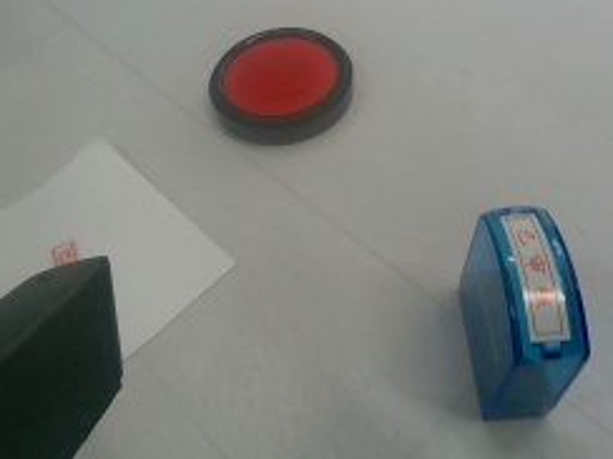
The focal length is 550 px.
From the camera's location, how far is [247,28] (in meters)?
0.307

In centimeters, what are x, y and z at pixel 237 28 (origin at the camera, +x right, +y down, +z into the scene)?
(-3.8, -11.2, 30.8)

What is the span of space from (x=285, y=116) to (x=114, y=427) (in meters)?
0.145

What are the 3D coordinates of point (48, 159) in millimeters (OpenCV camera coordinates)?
(-125, -34, 271)

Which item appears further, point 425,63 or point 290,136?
point 425,63

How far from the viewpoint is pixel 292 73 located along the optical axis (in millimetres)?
263

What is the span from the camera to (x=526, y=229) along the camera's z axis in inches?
5.85

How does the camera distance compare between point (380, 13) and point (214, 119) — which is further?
point (380, 13)

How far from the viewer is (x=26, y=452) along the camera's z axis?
2.66 inches

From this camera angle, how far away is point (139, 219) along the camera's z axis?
9.50 inches

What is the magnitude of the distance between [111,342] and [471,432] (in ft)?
0.423

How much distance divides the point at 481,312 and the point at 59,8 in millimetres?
312

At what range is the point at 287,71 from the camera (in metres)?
0.264

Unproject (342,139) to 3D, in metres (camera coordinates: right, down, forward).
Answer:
(0.017, -0.041, 0.252)

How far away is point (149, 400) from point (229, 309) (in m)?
0.043

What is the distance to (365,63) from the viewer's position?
278 millimetres

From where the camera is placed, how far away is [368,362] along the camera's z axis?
192 mm

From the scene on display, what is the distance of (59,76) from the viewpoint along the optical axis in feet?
0.999

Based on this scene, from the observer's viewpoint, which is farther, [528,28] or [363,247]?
[528,28]

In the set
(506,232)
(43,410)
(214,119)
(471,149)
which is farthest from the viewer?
(214,119)

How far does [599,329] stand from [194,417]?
0.145 metres

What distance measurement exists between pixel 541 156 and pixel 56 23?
11.16 inches

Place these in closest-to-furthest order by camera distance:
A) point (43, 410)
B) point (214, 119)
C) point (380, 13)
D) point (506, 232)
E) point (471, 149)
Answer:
1. point (43, 410)
2. point (506, 232)
3. point (471, 149)
4. point (214, 119)
5. point (380, 13)
